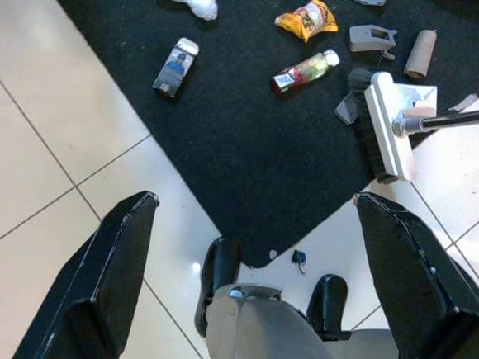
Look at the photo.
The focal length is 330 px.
the cardboard tube at 419,54 span across	4.6 centimetres
physical length of the cardboard tube at 419,54	10.8 centimetres
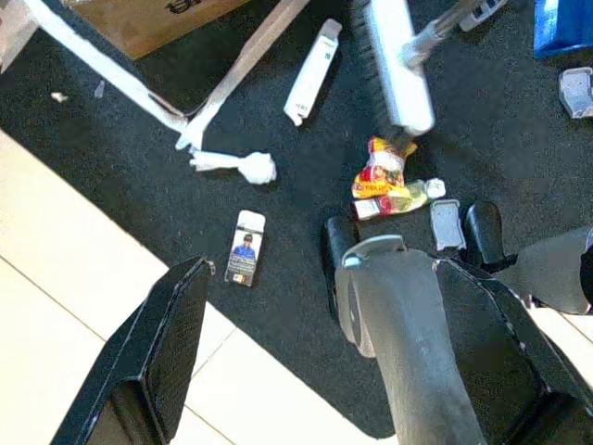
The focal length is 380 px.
the white packet at 314,73 span across	4.1 centimetres
physical length of the white packet at 314,73	17.4 centimetres
